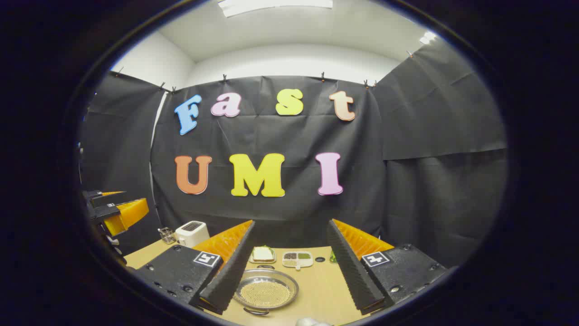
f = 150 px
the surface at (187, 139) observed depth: 844 mm.
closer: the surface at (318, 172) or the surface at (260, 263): The surface at (260, 263).
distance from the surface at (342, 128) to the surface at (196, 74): 1459 mm.
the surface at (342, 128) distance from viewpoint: 974 mm.
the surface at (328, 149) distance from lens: 963 mm.
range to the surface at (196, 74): 912 mm.
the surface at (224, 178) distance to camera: 932 mm.
